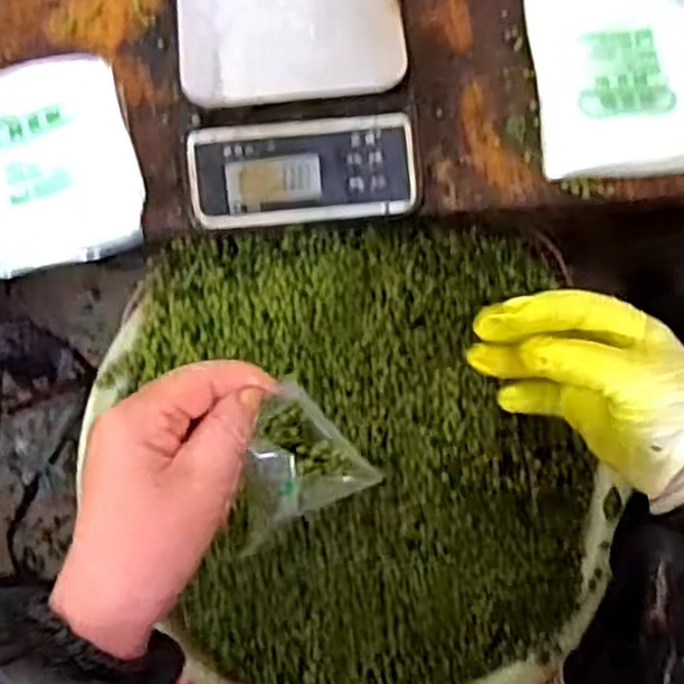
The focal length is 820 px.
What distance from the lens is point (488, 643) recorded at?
0.543m

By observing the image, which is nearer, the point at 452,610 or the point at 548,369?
the point at 548,369

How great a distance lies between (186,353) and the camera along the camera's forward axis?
56.9 cm

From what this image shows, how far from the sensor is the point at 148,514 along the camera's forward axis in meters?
0.330

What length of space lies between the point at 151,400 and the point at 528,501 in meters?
0.308

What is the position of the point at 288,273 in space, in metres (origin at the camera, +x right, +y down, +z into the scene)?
(-0.036, -0.048, 0.576)

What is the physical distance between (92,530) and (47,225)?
273 mm

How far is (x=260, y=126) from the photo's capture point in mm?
528

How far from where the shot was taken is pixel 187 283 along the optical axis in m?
0.606

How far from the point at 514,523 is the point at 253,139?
0.306m

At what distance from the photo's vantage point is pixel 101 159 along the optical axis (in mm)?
557

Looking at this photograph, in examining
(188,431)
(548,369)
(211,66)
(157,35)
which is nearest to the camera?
(188,431)

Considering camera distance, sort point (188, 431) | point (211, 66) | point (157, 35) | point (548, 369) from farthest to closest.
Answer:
point (157, 35) > point (211, 66) > point (548, 369) > point (188, 431)

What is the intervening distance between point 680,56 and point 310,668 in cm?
48.3

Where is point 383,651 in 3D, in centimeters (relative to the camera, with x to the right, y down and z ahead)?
(2.8, 20.5, 55.1)

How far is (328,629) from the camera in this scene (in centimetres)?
55.9

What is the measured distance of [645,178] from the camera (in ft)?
1.763

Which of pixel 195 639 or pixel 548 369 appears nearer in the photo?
pixel 548 369

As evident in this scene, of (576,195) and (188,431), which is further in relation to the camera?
(576,195)

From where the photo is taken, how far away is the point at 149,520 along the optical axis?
0.330 m

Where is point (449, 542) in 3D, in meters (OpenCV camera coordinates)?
(0.072, 0.133, 0.547)

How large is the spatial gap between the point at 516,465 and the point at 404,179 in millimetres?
210

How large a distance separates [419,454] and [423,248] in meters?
0.144
